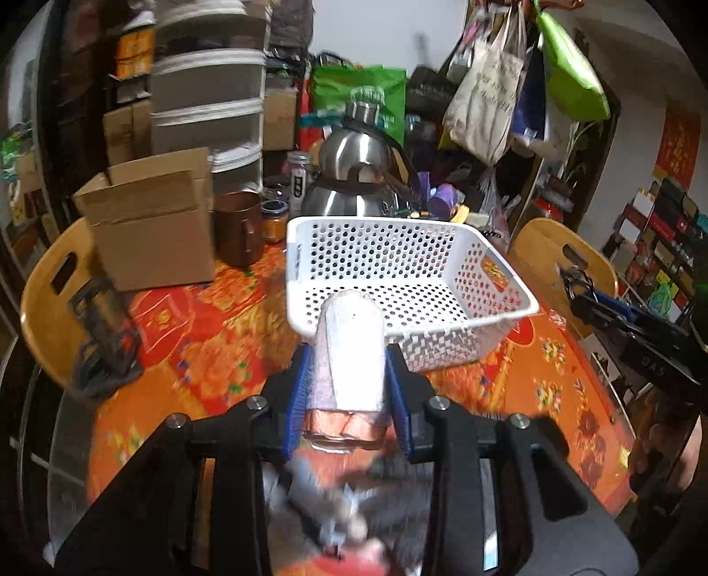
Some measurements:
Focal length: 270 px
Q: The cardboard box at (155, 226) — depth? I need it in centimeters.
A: 31.9
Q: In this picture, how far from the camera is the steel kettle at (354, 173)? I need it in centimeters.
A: 39.1
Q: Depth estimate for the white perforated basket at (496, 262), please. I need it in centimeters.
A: 36.6
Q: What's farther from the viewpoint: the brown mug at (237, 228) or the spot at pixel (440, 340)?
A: brown mug at (237, 228)
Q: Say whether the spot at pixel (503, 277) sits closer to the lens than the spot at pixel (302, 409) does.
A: no
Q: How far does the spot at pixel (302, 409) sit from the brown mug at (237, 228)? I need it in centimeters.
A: 38.8
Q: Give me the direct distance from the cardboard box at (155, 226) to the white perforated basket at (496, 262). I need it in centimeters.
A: 50.7
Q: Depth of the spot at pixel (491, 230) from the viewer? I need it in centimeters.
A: 71.7
